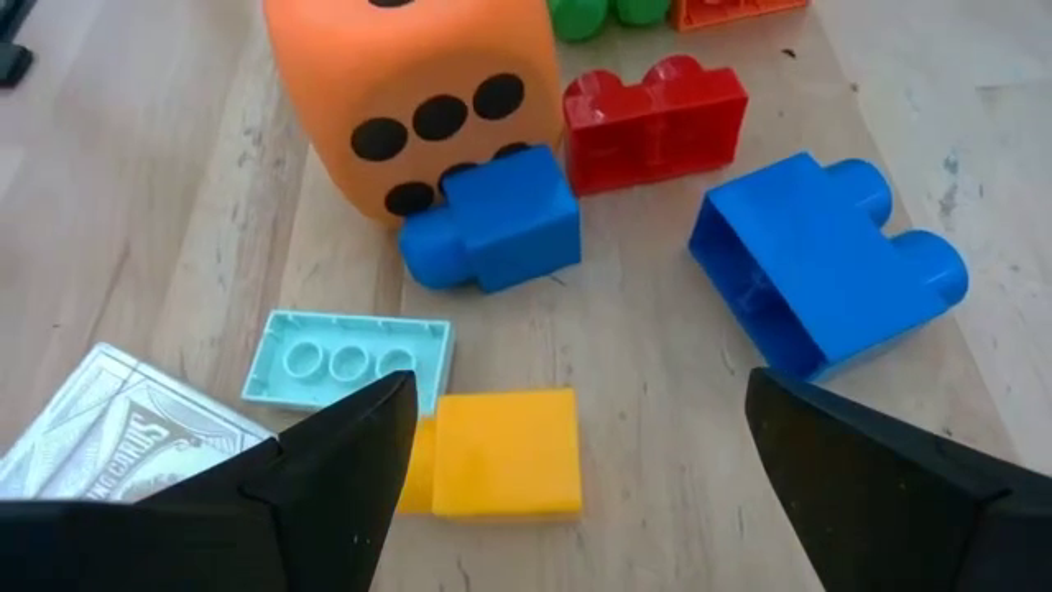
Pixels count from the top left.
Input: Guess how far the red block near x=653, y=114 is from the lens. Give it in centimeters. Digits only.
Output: 18.2
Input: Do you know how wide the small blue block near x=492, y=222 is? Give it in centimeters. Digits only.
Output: 4.2
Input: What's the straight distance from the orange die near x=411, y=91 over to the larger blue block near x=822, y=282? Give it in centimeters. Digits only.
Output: 12.7
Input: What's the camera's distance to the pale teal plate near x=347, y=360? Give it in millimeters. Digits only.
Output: 173
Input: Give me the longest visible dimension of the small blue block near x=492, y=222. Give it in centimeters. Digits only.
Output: 5.9
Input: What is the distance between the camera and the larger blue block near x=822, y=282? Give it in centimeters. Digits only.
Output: 14.9
